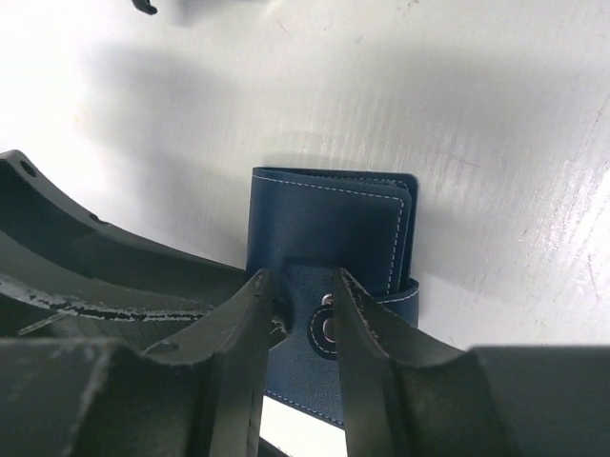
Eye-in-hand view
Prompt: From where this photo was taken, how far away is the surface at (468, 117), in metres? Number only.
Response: 0.141

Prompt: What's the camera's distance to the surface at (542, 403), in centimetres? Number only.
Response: 3.3

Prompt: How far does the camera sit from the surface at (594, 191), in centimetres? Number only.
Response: 12.7

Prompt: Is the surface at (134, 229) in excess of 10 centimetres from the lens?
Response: yes

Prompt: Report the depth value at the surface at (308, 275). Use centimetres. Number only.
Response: 15.9

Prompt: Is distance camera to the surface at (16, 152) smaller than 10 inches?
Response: yes

